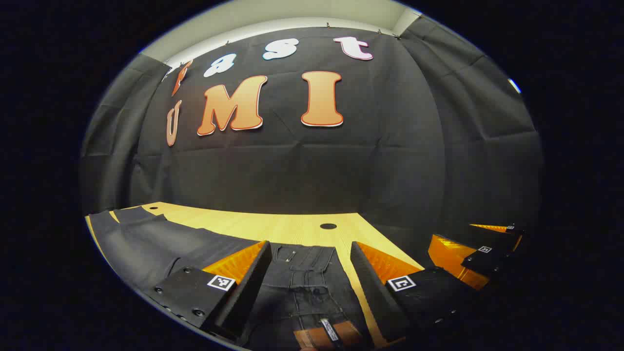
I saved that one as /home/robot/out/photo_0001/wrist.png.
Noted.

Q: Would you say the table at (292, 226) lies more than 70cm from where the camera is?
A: No
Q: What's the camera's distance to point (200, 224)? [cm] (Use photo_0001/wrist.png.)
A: 46cm
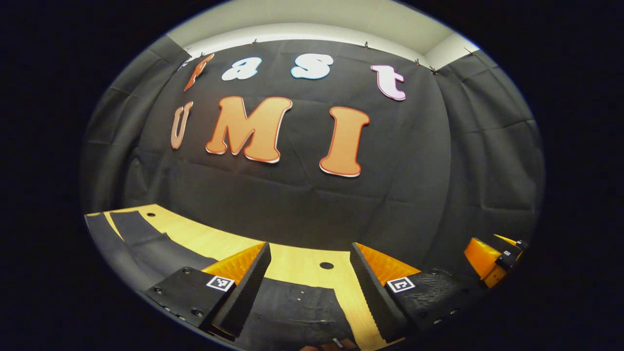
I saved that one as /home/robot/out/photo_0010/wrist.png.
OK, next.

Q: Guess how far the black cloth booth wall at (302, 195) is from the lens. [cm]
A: 64cm
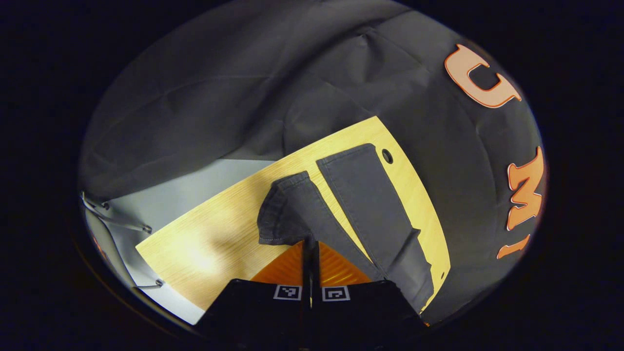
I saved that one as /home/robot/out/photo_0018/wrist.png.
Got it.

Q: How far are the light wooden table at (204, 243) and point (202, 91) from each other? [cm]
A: 50cm
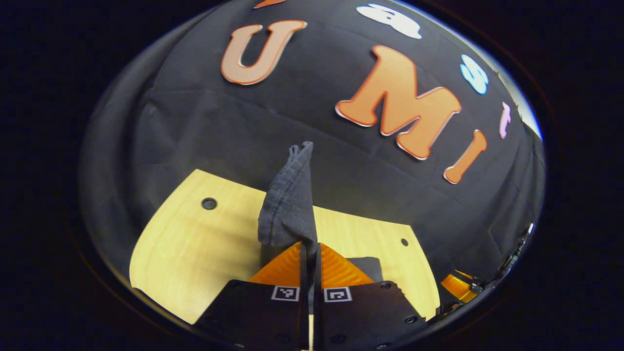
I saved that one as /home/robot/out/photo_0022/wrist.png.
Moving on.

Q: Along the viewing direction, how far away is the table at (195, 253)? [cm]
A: 28cm
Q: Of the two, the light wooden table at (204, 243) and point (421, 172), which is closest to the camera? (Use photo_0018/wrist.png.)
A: The light wooden table at (204, 243)
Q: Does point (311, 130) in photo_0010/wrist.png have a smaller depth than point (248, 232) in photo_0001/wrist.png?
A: No
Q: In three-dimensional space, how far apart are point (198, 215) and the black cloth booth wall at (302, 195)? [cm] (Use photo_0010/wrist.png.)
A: 57cm
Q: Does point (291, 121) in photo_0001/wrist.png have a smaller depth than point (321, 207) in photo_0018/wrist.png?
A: No
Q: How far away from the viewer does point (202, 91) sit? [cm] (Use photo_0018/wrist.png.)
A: 34cm
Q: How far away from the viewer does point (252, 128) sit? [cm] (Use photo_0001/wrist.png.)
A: 62cm
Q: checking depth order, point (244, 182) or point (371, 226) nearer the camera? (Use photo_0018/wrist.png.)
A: Point (244, 182)
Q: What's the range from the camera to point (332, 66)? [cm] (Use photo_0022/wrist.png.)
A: 31cm
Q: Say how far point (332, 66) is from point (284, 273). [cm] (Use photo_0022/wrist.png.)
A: 47cm
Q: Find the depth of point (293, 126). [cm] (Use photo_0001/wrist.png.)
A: 61cm
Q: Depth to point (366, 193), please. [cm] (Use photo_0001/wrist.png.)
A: 64cm
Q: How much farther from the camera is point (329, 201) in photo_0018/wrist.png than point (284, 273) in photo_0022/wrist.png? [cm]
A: 20cm
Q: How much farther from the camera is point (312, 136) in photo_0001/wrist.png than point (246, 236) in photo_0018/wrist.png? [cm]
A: 43cm
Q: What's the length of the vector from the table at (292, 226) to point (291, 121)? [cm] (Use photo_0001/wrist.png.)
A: 48cm
